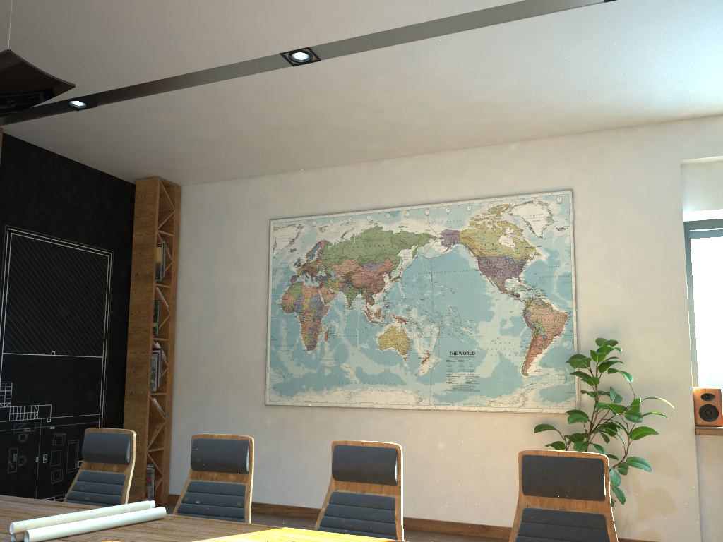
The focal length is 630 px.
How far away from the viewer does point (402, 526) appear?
303 cm

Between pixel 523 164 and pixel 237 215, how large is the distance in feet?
10.6

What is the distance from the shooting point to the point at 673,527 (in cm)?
518

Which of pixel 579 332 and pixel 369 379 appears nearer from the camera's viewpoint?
pixel 579 332

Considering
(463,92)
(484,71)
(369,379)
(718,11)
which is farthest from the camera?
(369,379)

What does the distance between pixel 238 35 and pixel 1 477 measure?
4.50 meters

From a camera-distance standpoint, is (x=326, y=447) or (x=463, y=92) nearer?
(x=463, y=92)

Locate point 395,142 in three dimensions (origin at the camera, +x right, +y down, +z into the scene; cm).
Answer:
(33, -153, 610)

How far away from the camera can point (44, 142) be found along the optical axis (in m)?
6.17

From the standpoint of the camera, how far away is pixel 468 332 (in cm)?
601

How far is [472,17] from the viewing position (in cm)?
396

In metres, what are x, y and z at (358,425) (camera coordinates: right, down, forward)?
(-0.03, 1.27, 6.35)

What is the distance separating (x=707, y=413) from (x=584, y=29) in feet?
10.8

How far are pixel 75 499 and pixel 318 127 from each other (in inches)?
144

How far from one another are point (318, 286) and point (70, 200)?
276 cm

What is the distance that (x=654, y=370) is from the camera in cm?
537

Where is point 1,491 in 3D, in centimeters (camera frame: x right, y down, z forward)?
(-331, 176, 575)

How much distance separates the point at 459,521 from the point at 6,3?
538 cm

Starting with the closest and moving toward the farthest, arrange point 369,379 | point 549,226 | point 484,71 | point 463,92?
point 484,71
point 463,92
point 549,226
point 369,379

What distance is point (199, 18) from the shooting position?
3987mm

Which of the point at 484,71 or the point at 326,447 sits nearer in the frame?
the point at 484,71

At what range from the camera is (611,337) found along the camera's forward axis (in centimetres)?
553

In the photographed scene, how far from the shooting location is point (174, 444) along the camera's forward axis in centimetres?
719
